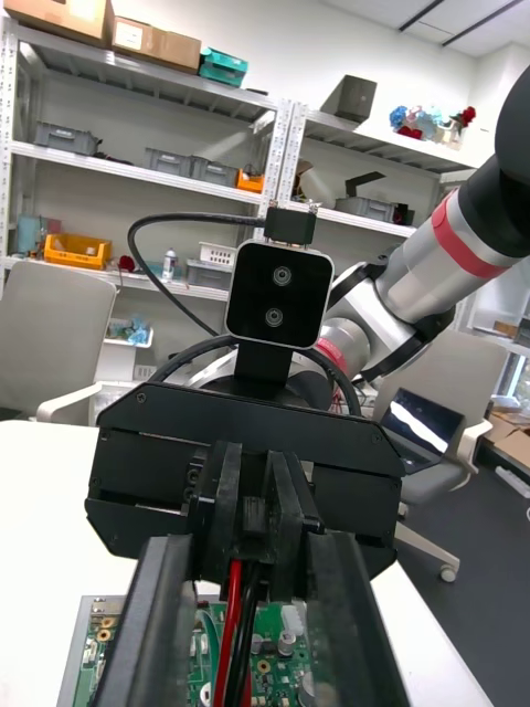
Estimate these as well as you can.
- How far is the surface at (173,434) from where the picture was taken? Use m. Answer in JSON.
- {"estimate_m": 0.17}
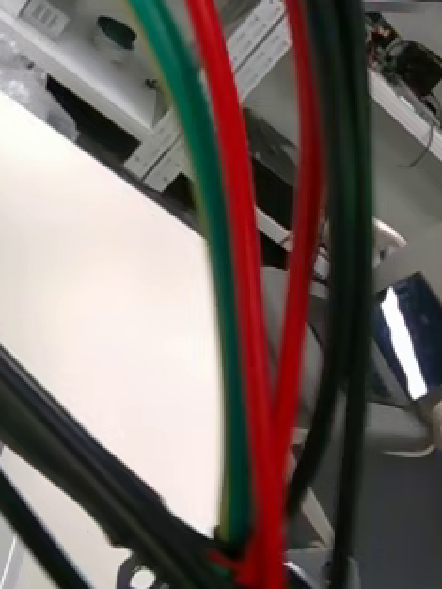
- How far is the surface at (439,326) from where the picture was taken? Use m. Answer in JSON.
- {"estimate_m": 1.77}
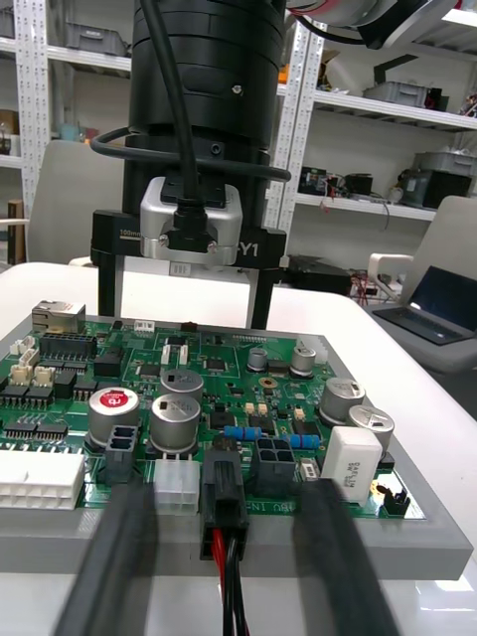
- How far is the surface at (133,65) from where the picture was taken? Use m. Answer in JSON.
- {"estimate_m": 0.20}
